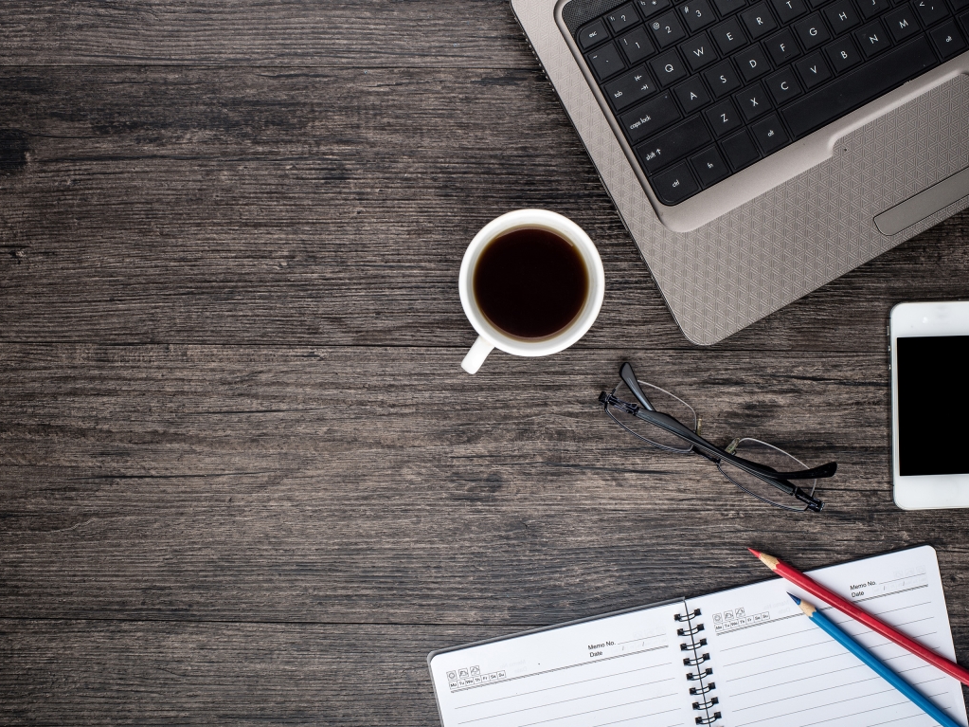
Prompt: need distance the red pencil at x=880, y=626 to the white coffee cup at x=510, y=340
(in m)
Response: 0.272 meters

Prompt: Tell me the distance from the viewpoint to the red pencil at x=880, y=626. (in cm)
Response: 44.0 centimeters

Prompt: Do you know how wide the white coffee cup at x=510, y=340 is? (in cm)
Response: 7.6 centimeters

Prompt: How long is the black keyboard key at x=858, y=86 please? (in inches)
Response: 3.4 inches

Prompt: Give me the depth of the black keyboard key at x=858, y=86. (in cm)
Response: 40.3 centimeters

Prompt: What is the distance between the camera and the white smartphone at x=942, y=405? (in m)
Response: 0.442 meters

